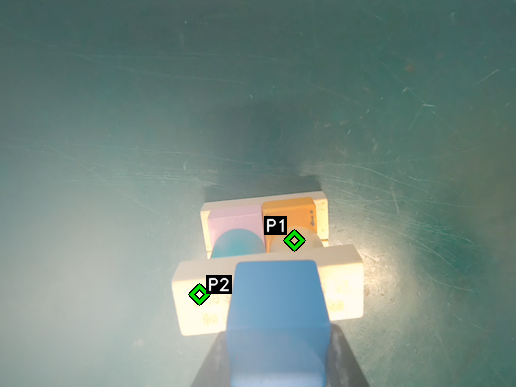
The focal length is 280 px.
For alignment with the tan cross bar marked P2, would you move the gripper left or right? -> Pretty sure it's left.
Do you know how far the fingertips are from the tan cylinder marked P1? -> Roughly 5.5 cm.
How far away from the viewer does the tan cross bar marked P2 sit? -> 11.3 cm or so.
